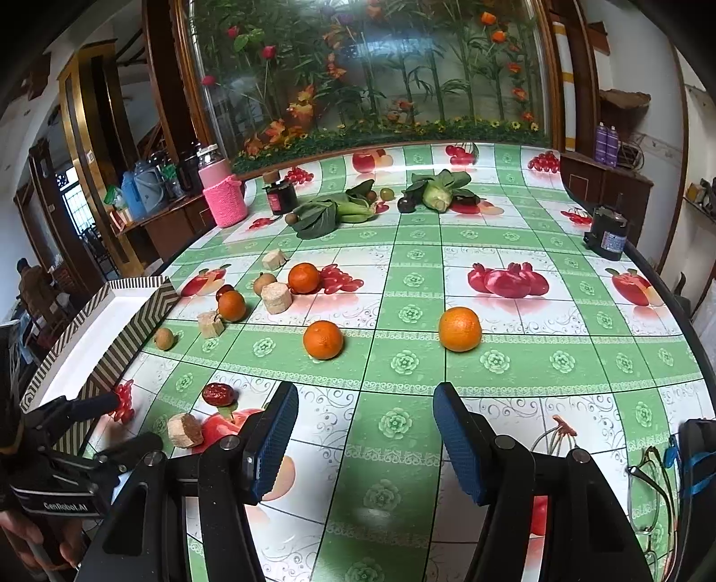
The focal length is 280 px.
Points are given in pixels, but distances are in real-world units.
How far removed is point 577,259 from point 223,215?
0.636 metres

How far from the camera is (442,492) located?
127 mm

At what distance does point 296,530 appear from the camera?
12.2 cm

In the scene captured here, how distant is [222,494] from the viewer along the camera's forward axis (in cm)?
5.3

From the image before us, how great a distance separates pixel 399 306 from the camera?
0.816ft

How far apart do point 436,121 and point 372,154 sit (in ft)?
2.685

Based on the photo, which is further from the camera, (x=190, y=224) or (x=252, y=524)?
(x=190, y=224)

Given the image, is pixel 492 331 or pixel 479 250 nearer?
pixel 492 331

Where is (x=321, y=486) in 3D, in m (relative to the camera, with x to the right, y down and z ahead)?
(-0.023, 0.100, 0.142)

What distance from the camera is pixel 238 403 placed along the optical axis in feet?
0.638

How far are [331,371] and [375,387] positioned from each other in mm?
37

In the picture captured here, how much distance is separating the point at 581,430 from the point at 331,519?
0.168 metres

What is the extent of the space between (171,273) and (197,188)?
1.194m

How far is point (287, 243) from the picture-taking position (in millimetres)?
393

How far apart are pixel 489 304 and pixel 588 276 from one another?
148 mm

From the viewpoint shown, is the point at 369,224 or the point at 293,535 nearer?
the point at 293,535

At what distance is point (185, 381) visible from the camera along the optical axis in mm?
220

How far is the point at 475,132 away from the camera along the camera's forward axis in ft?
3.316

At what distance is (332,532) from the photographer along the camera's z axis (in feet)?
0.392

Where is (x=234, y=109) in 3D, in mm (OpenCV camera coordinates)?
(-674, -1122, 1048)

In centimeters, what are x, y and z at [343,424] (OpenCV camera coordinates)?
(-1.1, 6.9, 17.2)

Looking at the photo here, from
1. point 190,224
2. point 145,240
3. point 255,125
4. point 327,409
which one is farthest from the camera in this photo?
point 145,240

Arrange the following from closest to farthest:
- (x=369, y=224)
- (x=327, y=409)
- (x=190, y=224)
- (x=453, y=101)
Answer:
(x=327, y=409) < (x=369, y=224) < (x=453, y=101) < (x=190, y=224)
